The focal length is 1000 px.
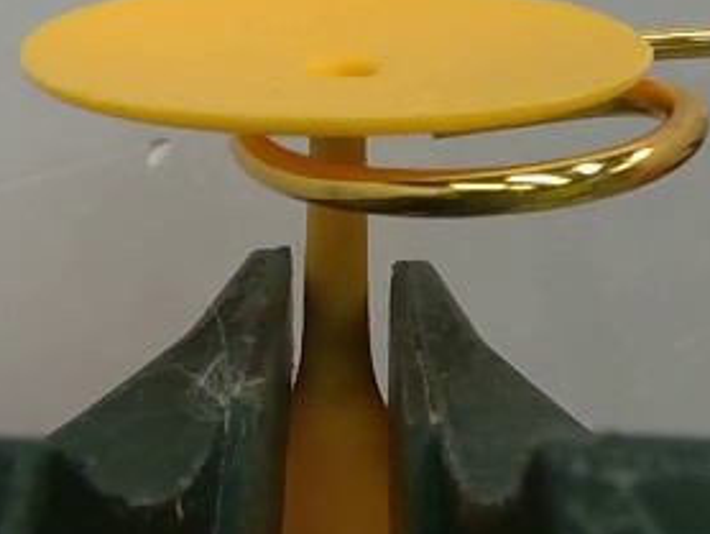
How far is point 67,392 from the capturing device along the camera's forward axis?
240mm

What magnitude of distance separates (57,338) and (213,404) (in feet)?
0.505

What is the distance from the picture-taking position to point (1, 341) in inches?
8.89

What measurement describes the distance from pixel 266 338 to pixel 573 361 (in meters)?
0.260

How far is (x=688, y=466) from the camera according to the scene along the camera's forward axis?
0.116 feet

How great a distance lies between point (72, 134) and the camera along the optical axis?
218 mm

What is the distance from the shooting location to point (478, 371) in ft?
0.332

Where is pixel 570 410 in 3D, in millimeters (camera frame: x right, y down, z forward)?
(77, 50, 364)

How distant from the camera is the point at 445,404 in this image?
3.58 inches

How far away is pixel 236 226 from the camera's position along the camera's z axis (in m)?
0.252

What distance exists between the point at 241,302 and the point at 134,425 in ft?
0.129

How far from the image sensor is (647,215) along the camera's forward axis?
0.352m

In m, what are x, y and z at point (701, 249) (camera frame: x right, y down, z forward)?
(0.130, -0.007, 0.378)

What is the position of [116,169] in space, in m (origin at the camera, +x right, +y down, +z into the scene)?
(-0.054, -0.022, 0.227)

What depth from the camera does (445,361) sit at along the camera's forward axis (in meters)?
0.103

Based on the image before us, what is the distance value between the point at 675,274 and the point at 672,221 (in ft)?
0.077

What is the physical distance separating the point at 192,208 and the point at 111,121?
31 millimetres
